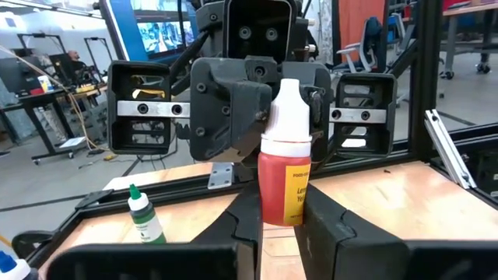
- Suppose a depth sensor read the orange bottle at (284, 159) as exactly as far away as the food coloring bottle at (148, 225), and the reading for the food coloring bottle at (148, 225) was accurate. Was the reading for the orange bottle at (284, 159) too high or too low?
= too high
- To keep the food coloring bottle at (148, 225) from colliding with the orange bottle at (284, 159), which sideways direction in the image should it not be moved, right or left?
= right
- Would the left-right distance between the food coloring bottle at (148, 225) and the orange bottle at (284, 159) start shrinking if the food coloring bottle at (148, 225) rolled toward the right of the picture?
= yes
